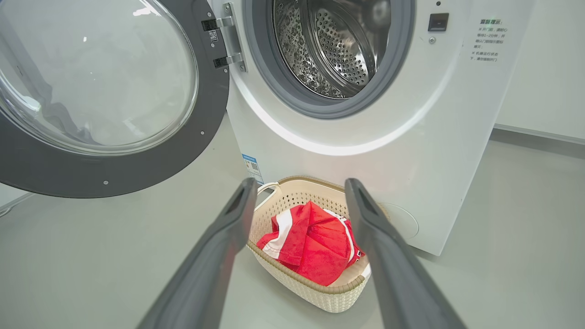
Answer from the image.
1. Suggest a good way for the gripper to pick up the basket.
grip it by a handle or the rim
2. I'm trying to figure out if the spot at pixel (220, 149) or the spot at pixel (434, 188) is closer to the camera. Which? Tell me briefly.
It looks like the spot at pixel (434, 188) is nearer.
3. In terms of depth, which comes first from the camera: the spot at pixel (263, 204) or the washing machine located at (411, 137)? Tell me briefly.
The closer one is the washing machine located at (411, 137).
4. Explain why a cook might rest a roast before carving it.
Resting lets the juices settle back into the meat, so less is lost when it is cut.
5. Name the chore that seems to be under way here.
doing the laundry
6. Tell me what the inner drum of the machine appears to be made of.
The drum appears to be made of perforated metal.
